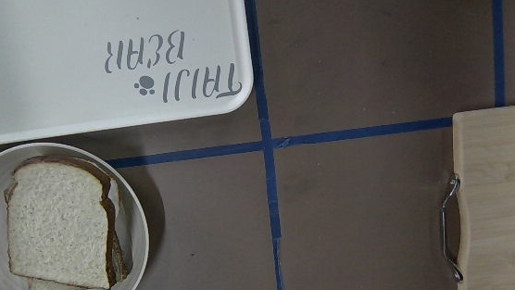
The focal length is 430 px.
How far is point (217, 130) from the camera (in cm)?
44.0
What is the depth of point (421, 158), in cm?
44.2
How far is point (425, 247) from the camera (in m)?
0.459
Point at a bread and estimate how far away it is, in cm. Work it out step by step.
Position in the image: (60, 210)
Edge pixels: (8, 225), (114, 220)
Apparent span = sqrt((114 - 8)**2 + (225 - 220)**2) = 106 px
Physical span ~ 10.8 cm
Depth = focal length * physical span / apparent span = 430 * 10.8 / 106 = 43.8 cm
